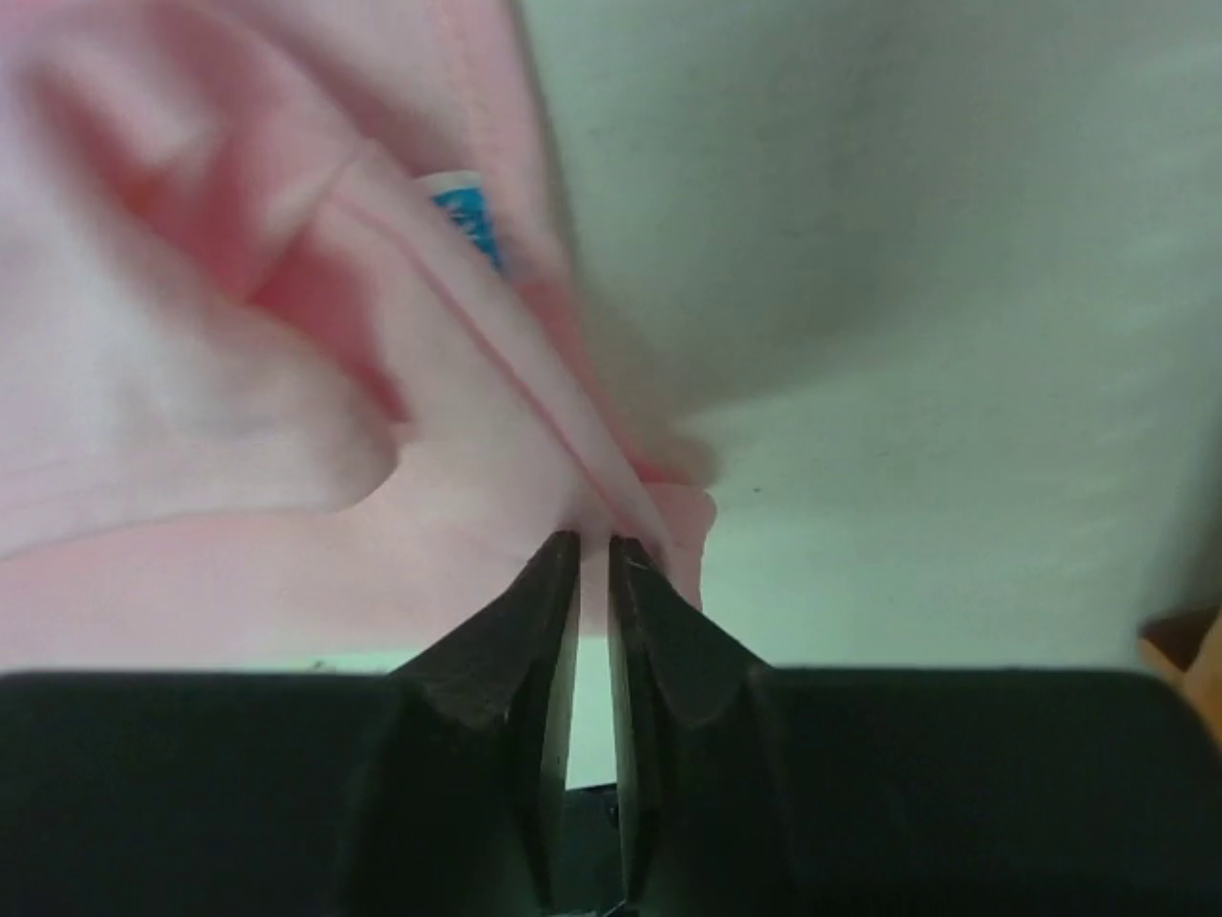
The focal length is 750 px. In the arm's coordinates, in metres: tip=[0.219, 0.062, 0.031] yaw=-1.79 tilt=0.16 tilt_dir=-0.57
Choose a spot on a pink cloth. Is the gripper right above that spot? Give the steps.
Pink cloth: at (294, 434)
Where the gripper would land: (597, 517)
Error right in the image ~ -0.053 m
Error up in the image ~ 0.027 m
Image right, in the arm's axes = (cos(yaw), sin(yaw)) = (cos(-1.79), sin(-1.79)) = (-0.217, -0.976)
Image up, in the arm's axes = (-sin(yaw), cos(yaw)) = (0.976, -0.217)
Move = error right * image right + error up * image up = -0.053 * (-0.217, -0.976) + 0.027 * (0.976, -0.217) = (0.038, 0.046) m
Goal = tip + move = (0.219, 0.062) + (0.038, 0.046) = (0.257, 0.108) m
Distance to move = sqrt(0.038**2 + 0.046**2) = 0.060 m
Lined up (within 0.02 m)? 0.060 >= 0.02, so no
